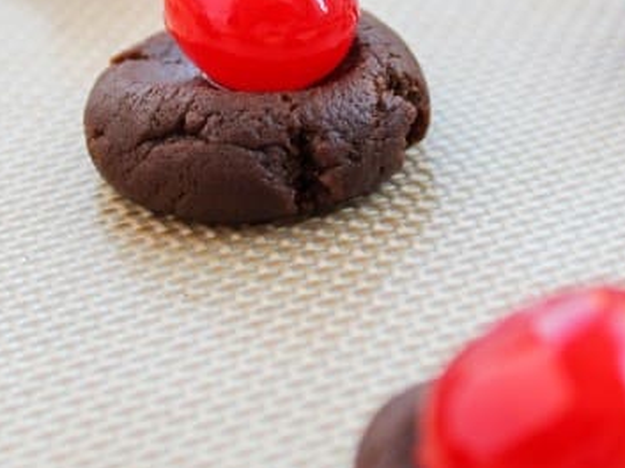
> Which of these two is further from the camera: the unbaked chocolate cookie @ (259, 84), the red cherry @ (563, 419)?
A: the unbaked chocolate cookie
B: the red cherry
A
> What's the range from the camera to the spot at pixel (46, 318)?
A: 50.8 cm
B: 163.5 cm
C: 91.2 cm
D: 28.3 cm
D
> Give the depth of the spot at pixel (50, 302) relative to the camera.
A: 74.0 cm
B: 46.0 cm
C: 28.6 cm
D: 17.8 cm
C
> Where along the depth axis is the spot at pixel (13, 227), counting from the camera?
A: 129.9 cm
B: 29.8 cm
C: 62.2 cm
B
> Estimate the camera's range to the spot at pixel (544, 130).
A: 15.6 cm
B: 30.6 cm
B
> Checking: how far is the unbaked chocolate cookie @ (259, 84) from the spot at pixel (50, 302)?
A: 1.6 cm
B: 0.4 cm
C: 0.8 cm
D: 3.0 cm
D
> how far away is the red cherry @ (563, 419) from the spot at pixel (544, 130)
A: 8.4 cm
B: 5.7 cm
A
